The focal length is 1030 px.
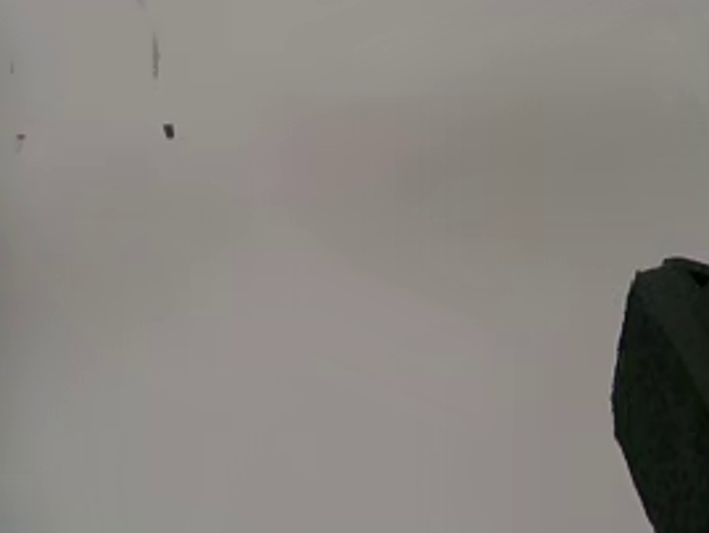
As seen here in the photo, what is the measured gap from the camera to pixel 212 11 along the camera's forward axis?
0.42m

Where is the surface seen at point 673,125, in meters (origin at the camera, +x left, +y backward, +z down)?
(-0.128, -0.417, -0.057)

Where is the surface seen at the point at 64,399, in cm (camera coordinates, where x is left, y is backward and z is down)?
(10.2, -35.9, 4.6)

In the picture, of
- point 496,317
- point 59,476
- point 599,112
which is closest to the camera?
point 59,476

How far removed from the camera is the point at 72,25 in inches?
16.41

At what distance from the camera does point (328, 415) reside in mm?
363

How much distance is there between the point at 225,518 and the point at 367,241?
0.11 meters

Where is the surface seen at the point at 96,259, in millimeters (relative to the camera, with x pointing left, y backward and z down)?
(96, -379, -3)

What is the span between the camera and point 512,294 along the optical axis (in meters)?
0.39

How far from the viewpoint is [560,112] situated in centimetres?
41.6

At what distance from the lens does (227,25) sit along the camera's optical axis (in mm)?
422

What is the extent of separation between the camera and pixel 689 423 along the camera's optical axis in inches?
3.83

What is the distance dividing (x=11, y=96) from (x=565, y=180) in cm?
22.2

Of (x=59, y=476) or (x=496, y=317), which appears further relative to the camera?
(x=496, y=317)

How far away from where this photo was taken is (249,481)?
1.158 feet

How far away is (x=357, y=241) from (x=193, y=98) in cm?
8.9

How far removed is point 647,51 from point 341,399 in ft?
0.65

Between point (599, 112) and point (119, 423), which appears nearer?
point (119, 423)

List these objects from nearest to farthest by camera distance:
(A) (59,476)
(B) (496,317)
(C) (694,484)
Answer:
(C) (694,484) → (A) (59,476) → (B) (496,317)

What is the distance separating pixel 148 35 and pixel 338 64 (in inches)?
3.12

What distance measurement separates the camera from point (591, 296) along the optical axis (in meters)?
0.39

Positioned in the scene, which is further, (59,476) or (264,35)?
(264,35)

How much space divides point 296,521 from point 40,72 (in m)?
0.20
